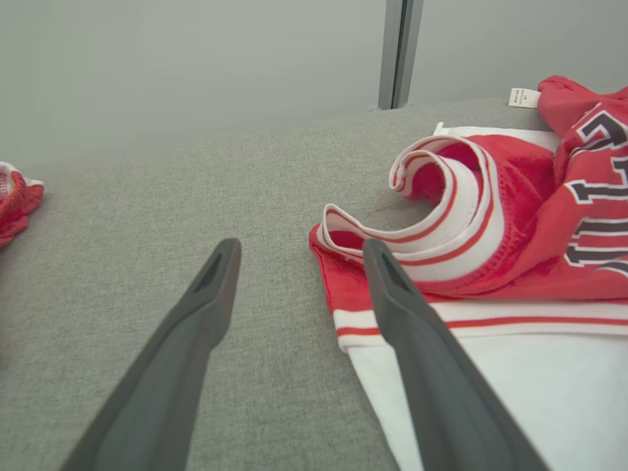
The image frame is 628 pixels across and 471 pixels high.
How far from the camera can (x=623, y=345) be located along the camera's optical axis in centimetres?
13.7

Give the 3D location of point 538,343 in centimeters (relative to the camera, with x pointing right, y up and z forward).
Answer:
(9.9, -4.7, 14.0)

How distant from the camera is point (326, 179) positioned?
25.2 centimetres

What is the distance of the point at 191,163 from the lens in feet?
0.992

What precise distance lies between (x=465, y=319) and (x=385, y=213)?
88 millimetres

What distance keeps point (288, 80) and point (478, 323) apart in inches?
22.22

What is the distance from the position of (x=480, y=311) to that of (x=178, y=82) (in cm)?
61.1

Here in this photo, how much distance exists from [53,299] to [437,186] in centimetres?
24.0

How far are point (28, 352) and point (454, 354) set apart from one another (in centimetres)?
20.7

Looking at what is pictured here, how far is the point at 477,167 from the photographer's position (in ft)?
0.555

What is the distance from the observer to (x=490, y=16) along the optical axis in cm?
56.0

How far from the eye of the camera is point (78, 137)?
60.6cm

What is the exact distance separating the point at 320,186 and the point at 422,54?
50.6 centimetres

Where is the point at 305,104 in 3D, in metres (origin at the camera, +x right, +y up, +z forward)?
(-0.016, 0.259, 0.626)

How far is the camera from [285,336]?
6.26 inches

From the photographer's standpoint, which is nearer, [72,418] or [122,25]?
[72,418]

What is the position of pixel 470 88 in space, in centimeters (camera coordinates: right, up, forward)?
(32.4, 30.5, 65.1)

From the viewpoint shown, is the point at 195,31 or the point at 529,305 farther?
the point at 195,31

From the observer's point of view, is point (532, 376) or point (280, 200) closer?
point (532, 376)

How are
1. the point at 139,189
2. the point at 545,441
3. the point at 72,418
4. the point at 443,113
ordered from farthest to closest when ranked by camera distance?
the point at 443,113 > the point at 139,189 > the point at 72,418 > the point at 545,441

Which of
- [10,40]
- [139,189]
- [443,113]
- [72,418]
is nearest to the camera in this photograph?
[72,418]

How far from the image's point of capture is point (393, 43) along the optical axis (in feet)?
1.877

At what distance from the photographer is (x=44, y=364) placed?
0.158 metres
